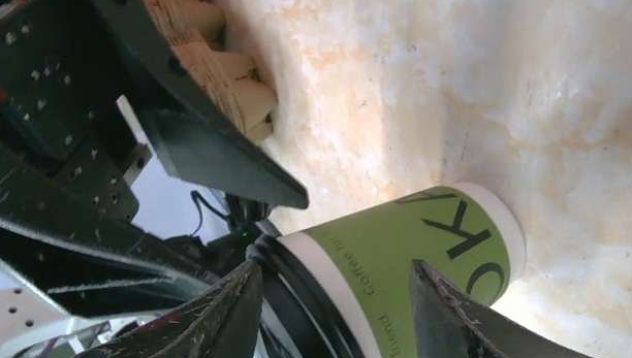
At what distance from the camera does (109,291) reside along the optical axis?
7.38 inches

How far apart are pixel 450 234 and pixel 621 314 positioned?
77 mm

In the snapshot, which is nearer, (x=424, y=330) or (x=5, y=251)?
(x=424, y=330)

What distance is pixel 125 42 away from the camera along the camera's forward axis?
0.174 m

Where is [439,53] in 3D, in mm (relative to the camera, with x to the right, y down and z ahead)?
(60, -60, 214)

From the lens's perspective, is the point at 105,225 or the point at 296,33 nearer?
the point at 105,225

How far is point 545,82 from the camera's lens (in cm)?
16.9

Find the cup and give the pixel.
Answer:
[405,256]

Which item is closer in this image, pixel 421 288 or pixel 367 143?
pixel 421 288

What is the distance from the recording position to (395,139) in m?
0.272

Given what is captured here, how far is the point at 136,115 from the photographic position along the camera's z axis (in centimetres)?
20.4

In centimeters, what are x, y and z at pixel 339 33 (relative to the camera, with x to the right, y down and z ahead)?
(1.5, -9.1, 28.5)

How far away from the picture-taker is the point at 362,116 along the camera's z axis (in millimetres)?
294

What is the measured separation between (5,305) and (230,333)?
0.438 m

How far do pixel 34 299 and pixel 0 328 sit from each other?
0.037 metres

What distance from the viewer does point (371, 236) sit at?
18.2 centimetres

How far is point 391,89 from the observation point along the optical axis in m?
0.256

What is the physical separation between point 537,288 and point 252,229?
0.452 m
